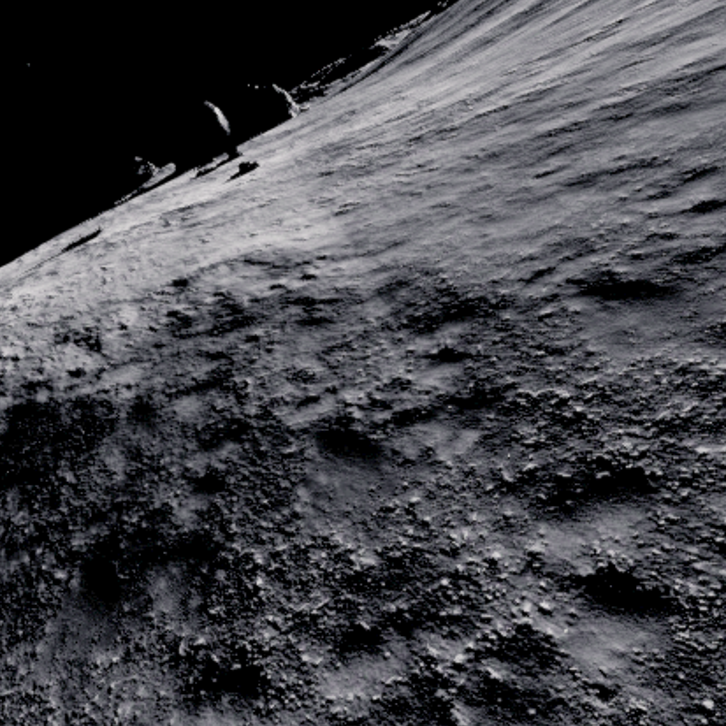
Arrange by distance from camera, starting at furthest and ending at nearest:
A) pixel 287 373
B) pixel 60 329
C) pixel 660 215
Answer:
pixel 60 329 > pixel 287 373 > pixel 660 215

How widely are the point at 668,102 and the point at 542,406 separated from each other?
8.56 metres

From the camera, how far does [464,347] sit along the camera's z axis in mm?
8379

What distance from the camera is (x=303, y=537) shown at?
6998 mm

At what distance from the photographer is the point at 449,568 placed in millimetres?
5731

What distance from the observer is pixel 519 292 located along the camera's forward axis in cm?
875

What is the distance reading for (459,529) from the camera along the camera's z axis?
6.01 metres

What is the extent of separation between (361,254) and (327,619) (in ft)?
29.6

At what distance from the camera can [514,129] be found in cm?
1547

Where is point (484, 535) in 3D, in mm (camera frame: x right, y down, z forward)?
(1142, 1644, 5833)

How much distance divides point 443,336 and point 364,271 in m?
4.04

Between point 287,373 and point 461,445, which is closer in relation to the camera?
point 461,445

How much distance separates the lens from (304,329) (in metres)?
11.3

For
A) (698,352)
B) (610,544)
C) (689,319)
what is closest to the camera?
(610,544)

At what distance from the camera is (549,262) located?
898 centimetres

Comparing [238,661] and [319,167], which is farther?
[319,167]

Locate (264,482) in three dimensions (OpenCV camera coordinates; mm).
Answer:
(-1436, 1661, 8083)

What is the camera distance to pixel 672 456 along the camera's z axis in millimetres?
5485

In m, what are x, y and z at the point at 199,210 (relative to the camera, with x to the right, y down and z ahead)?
(-8.71, -8.13, 28.35)

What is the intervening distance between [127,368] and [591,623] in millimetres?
11992

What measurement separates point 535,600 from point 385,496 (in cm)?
215

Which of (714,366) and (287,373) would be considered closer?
(714,366)

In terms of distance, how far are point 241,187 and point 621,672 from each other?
1162 inches
